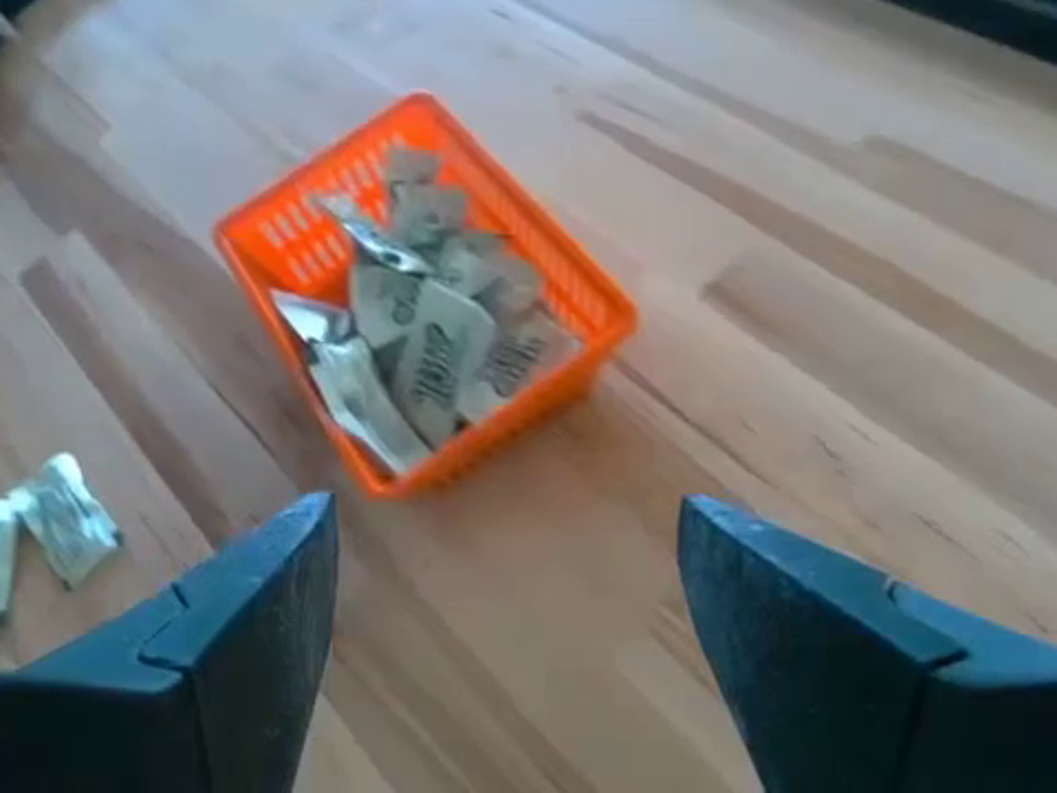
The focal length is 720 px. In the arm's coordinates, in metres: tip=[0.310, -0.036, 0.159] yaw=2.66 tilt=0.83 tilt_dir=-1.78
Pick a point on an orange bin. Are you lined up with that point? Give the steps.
Orange bin: pixel (285, 243)
Going straight down, the gripper lands at: (616, 642)
Error right in the picture: about -0.129 m
Error up in the picture: about 0.173 m
Picture right, in the arm's axes = (cos(yaw), sin(yaw)) = (cos(2.66), sin(2.66)) = (-0.886, 0.463)
Picture up, in the arm's axes = (-sin(yaw), cos(yaw)) = (-0.463, -0.886)
Move = error right * picture right + error up * picture up = -0.129 * (-0.886, 0.463) + 0.173 * (-0.463, -0.886) = (0.034, -0.213) m
Target = tip + move = (0.310, -0.036) + (0.034, -0.213) = (0.344, -0.249) m
Distance to move = sqrt(0.034^2 + (-0.213)^2) = 0.216 m
Lined up (within 0.02 m)? 0.216 >= 0.02, so no
